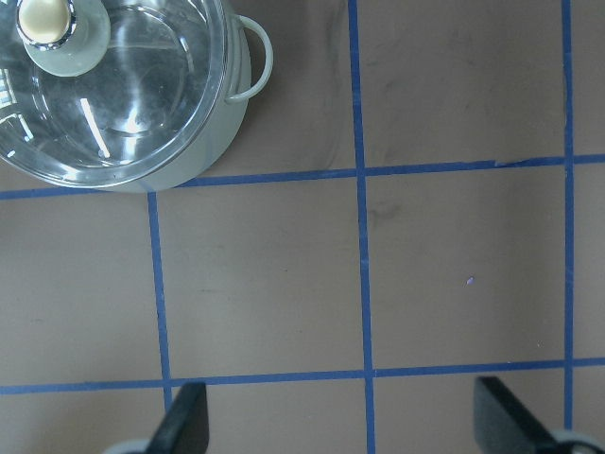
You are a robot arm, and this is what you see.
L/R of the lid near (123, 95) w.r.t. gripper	Left
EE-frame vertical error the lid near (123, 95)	6.4in up
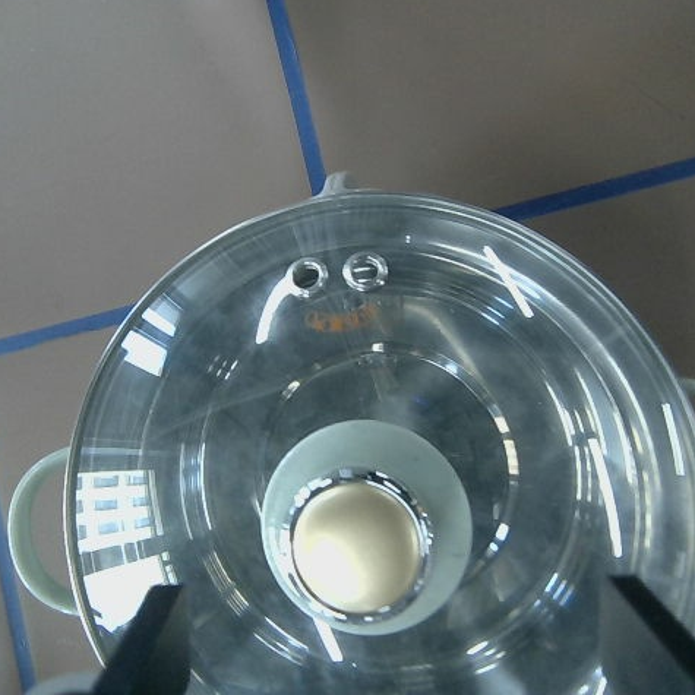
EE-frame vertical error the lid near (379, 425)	1.0in up
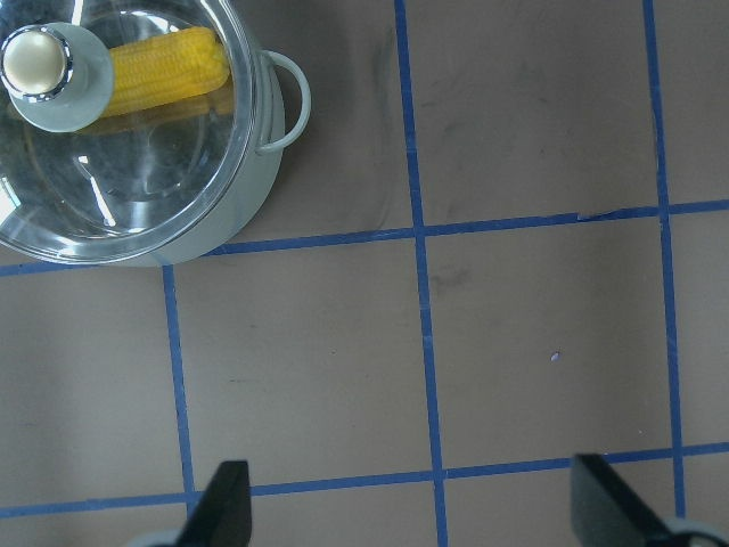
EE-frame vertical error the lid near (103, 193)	3.9in up
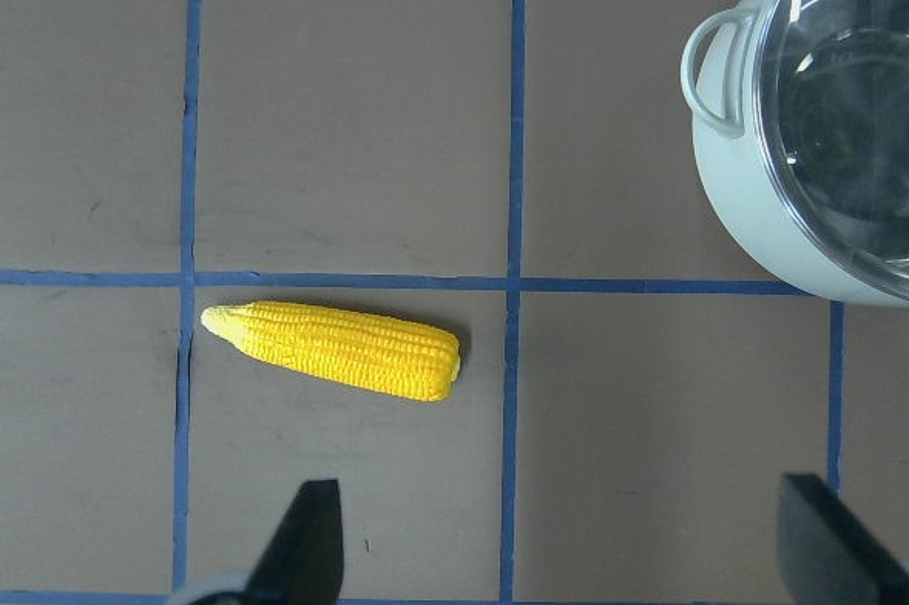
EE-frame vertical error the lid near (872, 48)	5.9in up
